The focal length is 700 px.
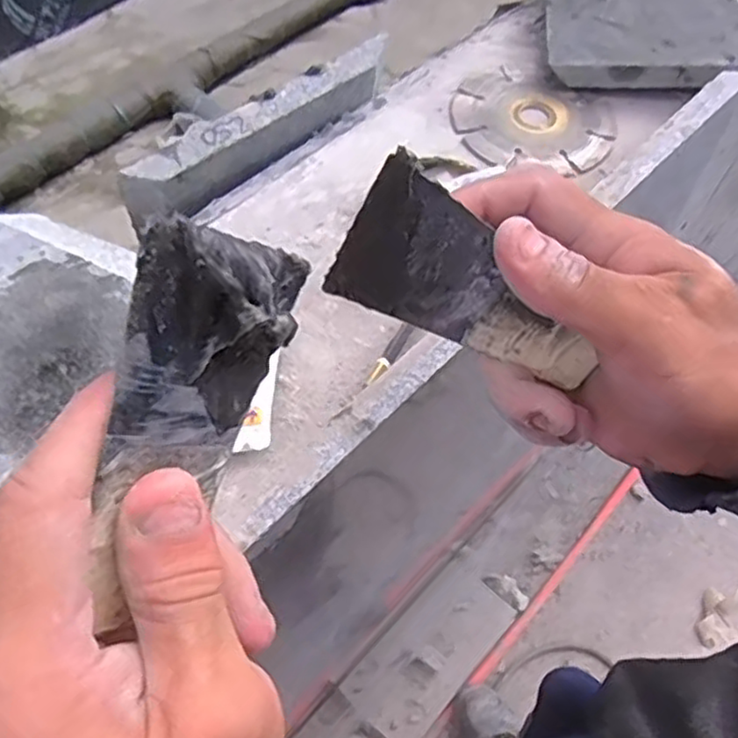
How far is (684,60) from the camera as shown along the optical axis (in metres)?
0.44

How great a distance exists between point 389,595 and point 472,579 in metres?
0.17

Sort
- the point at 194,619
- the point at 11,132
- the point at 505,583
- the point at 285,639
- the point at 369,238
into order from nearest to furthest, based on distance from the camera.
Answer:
the point at 194,619 < the point at 369,238 < the point at 285,639 < the point at 505,583 < the point at 11,132

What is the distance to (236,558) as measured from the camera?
196 mm

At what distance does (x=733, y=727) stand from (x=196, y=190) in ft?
1.25

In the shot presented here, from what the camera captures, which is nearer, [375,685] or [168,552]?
[168,552]

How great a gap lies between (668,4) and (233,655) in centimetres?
50.3

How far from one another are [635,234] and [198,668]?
180 millimetres

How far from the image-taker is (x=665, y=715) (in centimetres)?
29.5

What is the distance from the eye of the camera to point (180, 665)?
6.22 inches

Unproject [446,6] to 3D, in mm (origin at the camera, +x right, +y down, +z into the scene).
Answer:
(256, -1174, 2296)

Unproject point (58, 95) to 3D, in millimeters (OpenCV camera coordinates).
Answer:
(-829, -735, 1996)

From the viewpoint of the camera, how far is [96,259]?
1.221 ft

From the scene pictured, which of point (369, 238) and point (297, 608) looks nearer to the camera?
point (369, 238)

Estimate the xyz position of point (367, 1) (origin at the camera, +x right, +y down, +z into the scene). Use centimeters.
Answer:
(0.1, -118.5, 231.0)

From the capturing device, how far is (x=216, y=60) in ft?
6.79

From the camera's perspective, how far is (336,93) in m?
0.44

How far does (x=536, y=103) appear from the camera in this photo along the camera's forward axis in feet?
1.54

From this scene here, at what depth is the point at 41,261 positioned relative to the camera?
0.37 metres

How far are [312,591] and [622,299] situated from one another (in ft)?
3.96

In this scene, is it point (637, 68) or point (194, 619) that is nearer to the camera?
point (194, 619)

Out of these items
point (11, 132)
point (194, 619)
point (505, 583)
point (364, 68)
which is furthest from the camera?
point (11, 132)

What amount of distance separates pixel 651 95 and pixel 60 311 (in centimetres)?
39.3
